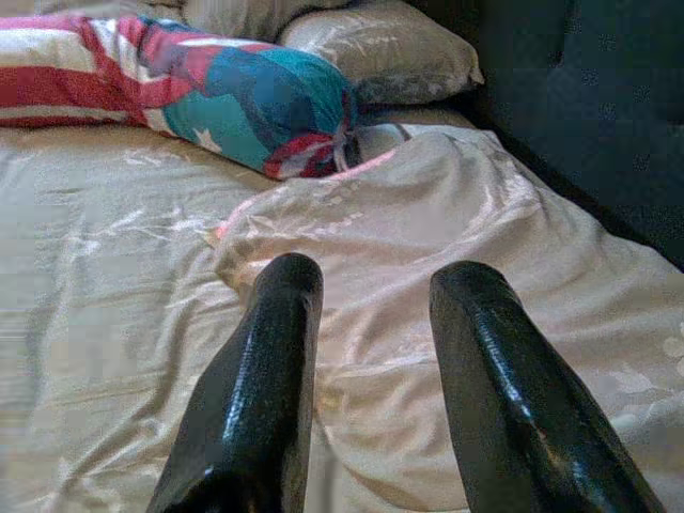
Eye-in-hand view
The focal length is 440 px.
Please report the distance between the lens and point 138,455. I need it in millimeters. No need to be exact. 386
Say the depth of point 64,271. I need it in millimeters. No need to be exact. 564
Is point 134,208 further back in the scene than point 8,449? yes
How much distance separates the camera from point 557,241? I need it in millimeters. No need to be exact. 434
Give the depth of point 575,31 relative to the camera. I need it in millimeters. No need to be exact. 638
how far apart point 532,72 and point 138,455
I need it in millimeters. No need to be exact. 795
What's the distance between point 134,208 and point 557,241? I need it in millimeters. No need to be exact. 595
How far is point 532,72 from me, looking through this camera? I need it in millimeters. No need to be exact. 737
